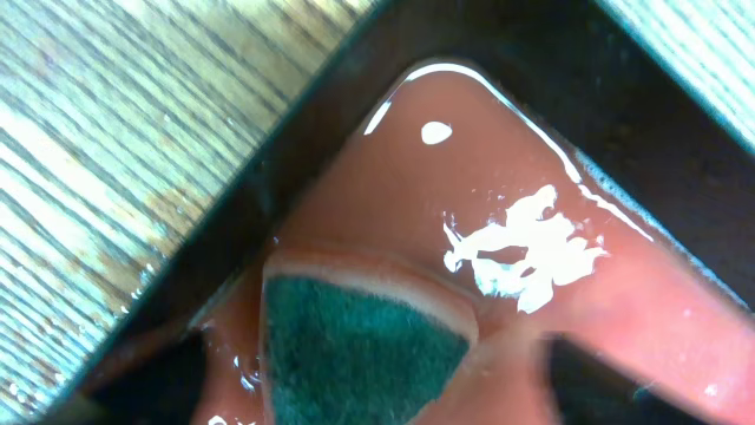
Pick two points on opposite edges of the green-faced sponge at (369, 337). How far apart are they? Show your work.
True size ≈ 5.9 cm
Edge pixels: (261, 337), (477, 337)
Apparent size = 477 - 261 = 216 px
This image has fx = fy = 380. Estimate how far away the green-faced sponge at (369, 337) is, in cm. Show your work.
Distance from the camera = focal length · true size / apparent size = 380 · 5.9 / 216 = 10.4 cm
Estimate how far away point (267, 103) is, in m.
0.106
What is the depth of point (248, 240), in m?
0.108
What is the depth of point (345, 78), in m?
0.106
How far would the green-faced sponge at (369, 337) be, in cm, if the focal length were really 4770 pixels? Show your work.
Distance from the camera = focal length · true size / apparent size = 4770 · 5.9 / 216 = 130.3 cm
